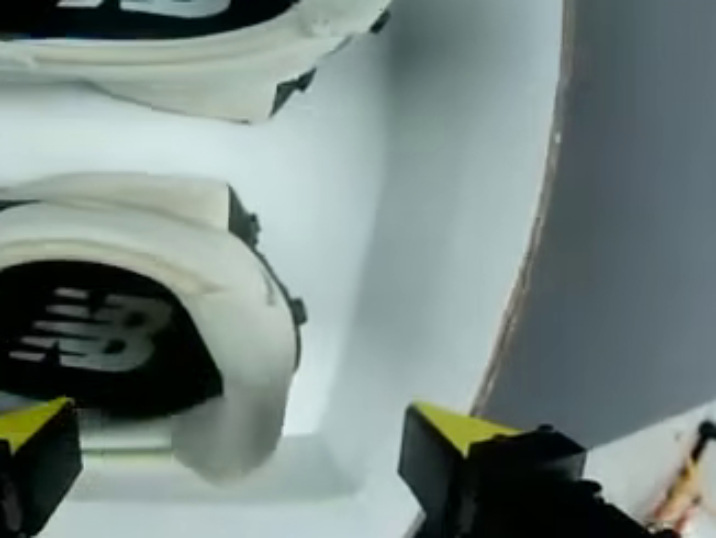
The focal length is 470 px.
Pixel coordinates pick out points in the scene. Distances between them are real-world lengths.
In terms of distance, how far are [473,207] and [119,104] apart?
14.7cm

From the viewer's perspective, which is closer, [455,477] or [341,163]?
[455,477]

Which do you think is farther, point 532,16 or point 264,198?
point 264,198

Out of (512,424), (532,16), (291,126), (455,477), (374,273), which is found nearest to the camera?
(455,477)

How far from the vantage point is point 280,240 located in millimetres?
212

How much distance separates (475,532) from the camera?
74 mm

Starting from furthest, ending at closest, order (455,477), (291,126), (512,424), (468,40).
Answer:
1. (512,424)
2. (291,126)
3. (468,40)
4. (455,477)

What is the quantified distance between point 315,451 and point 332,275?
99 mm

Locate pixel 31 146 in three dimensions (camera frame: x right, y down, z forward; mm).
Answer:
(-132, -50, 151)

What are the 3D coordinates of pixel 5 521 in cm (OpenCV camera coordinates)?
(-5.6, 4.6, 5.4)

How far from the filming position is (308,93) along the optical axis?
0.197m

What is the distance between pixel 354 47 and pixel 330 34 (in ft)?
0.380

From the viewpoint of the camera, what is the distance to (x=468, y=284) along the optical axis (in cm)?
16.9

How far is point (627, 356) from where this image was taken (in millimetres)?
392

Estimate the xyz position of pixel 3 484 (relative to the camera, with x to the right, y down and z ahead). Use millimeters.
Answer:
(-55, 38, 54)

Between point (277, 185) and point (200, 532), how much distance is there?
151 mm

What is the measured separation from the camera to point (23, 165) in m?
0.152

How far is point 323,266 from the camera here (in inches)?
8.85

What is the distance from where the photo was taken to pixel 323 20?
0.091 metres

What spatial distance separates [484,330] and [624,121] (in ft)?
0.833

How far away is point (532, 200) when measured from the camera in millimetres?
141

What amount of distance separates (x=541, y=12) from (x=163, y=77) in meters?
0.124
